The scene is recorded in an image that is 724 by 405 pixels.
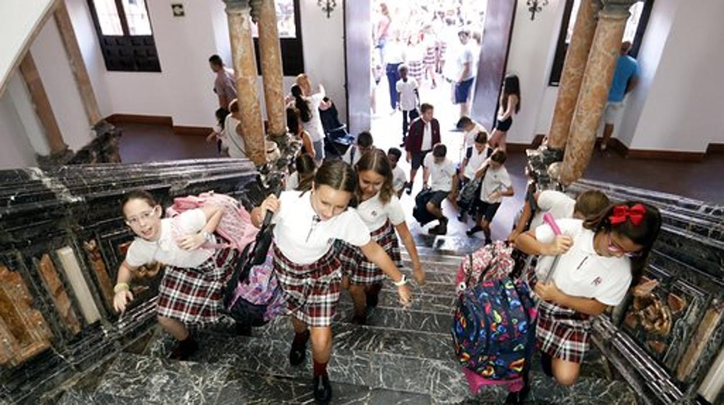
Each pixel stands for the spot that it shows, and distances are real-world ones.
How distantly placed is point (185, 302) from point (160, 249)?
398 mm

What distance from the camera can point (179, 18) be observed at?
8531 millimetres

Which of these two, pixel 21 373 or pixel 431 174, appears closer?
pixel 21 373

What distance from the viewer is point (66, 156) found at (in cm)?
610

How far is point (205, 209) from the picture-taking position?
100 inches

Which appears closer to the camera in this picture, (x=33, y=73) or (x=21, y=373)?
(x=21, y=373)

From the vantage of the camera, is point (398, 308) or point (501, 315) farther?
point (398, 308)

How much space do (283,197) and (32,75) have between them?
5.21m

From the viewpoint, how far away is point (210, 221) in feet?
8.25

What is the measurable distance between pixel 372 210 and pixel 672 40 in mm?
6967

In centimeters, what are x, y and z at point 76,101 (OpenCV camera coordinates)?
(-428, -152, 671)

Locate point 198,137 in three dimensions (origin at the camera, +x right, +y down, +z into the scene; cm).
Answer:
(-351, -139, 960)

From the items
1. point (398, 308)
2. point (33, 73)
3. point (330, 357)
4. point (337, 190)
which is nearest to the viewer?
point (337, 190)

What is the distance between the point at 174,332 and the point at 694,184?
321 inches

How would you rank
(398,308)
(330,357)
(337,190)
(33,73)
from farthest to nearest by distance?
(33,73)
(398,308)
(330,357)
(337,190)

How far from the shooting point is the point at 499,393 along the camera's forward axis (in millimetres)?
2693

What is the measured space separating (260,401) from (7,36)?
8.87 feet

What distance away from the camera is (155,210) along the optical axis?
228 cm

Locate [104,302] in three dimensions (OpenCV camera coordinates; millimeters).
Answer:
(-1547, 600, 2682)

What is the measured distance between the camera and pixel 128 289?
2396 millimetres

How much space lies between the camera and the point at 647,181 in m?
7.50

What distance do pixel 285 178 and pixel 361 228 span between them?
3.05 m

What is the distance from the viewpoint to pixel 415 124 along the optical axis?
6.84m
